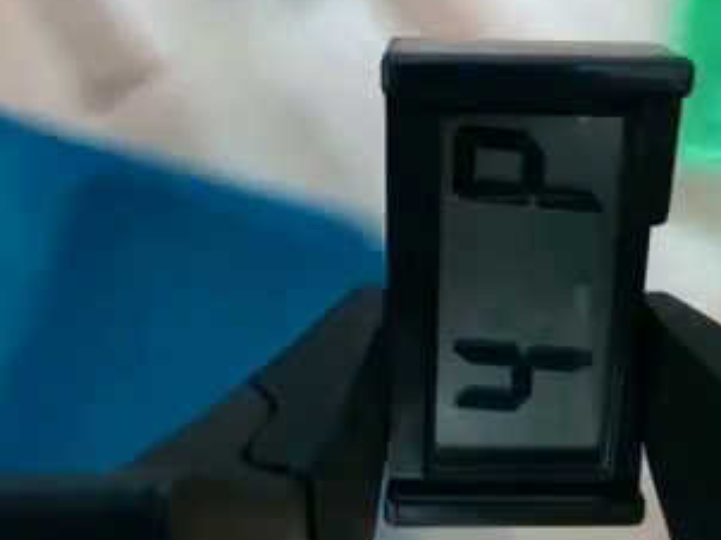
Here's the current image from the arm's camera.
What does the flat black rectangle at (538, 321) measure lengthwise? Tell me briefly.
=> Somewhere around 0.060 m.
What does the flat black rectangle at (538, 321) measure across? Tell me briefly.
=> Approximately 0.031 m.
